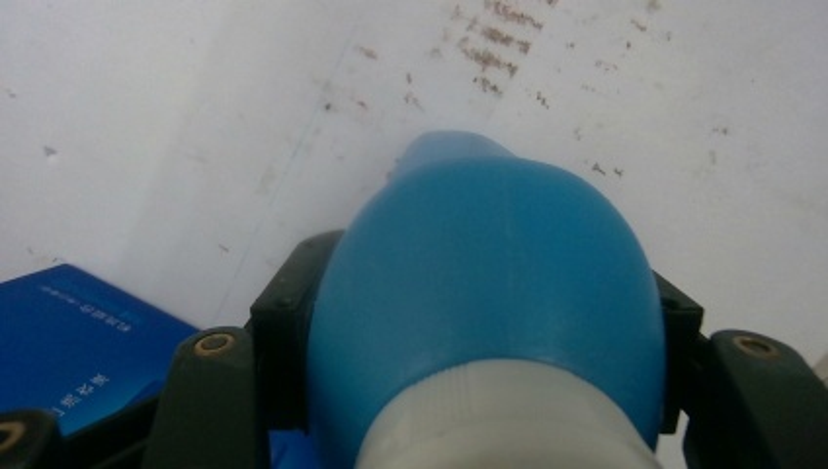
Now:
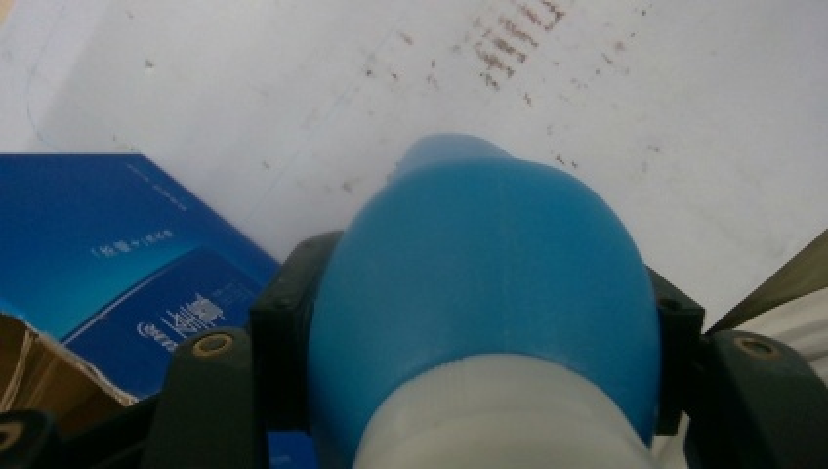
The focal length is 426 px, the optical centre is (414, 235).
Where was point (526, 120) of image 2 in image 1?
[544, 127]
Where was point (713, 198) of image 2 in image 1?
[813, 178]
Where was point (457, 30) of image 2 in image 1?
[432, 28]
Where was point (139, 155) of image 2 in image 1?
[65, 265]
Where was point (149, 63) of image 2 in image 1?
[50, 150]
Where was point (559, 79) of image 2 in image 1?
[579, 64]
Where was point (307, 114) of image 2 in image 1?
[261, 174]
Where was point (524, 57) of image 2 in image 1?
[527, 46]
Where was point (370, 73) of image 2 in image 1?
[329, 107]
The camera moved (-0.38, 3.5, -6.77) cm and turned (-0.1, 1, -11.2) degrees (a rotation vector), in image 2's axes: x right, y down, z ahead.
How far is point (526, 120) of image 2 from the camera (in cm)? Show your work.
Match in image 1: (544, 127)
Lens distortion: small
Corrected for the turn = (544, 127) rotated by (0.1, -1, 11.2) degrees = (554, 153)
Disparity in y = 153 - 120 = 33 px
Pixels from centre = 153 - 235 = -82 px
Depth = (focal length × move down - pixels from centre × move ahead) / disparity = (426 × 3.5 - (-82) × (-6.77)) / 33 = (1491 - 555.14) / 33 = 935.86 / 33 = 28.4 cm
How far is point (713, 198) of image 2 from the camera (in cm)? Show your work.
Match in image 1: (813, 178)
Lens distortion: small
Corrected for the turn = (813, 178) rotated by (0.1, -1, 11.2) degrees = (803, 255)
Disparity in x = 803 - 713 = 90 px
Pixels from centre = 803 - 414 = 389 px
Depth = (focal length × move right - pixels from centre × move ahead) / disparity = (426 × (-0.38) - 389 × (-6.77)) / 90 = (-161.88 - (-2633.53)) / 90 = 2471.65 / 90 = 27.5 cm
